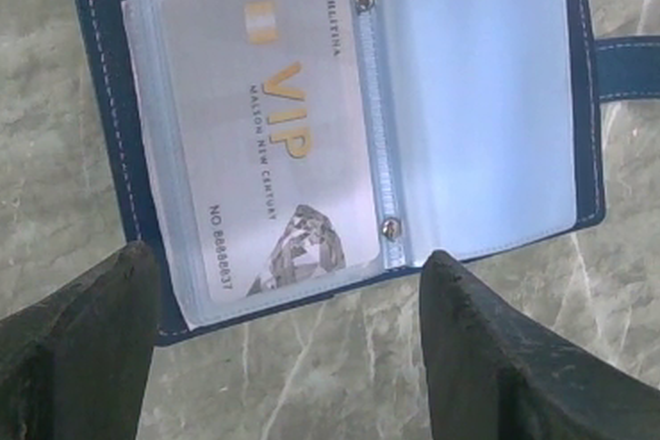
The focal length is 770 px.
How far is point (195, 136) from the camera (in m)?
0.206
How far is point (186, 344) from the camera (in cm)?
22.9
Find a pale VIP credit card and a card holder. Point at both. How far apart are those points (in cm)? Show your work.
Pale VIP credit card: pixel (255, 27), depth ≈ 20.8 cm
Card holder: pixel (350, 93), depth ≈ 22.1 cm
Offset across the image ≈ 3.1 cm
Depth offset = 22.1 − 20.8 = 1.3 cm
Straight-line distance = √(offset across the image² + depth offset²) = √(3.1² + 1.3²) = 3.4 cm
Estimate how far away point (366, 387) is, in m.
0.253
